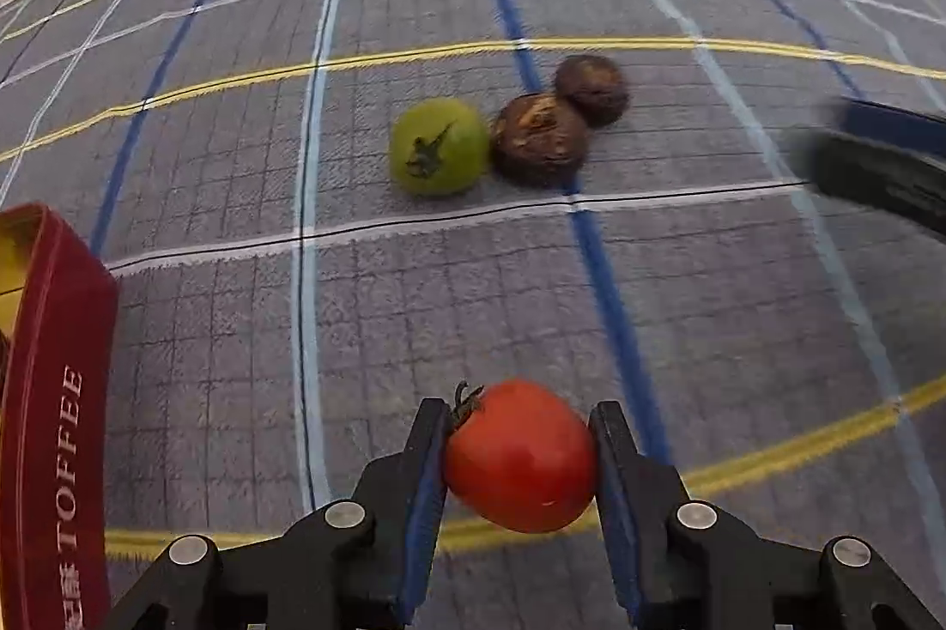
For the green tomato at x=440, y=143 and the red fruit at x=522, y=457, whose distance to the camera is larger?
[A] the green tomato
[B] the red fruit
A

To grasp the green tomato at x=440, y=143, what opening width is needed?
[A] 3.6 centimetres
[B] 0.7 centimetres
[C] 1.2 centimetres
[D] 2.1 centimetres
A

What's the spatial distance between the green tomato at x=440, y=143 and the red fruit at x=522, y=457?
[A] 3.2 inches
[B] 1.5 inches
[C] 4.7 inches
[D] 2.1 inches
C

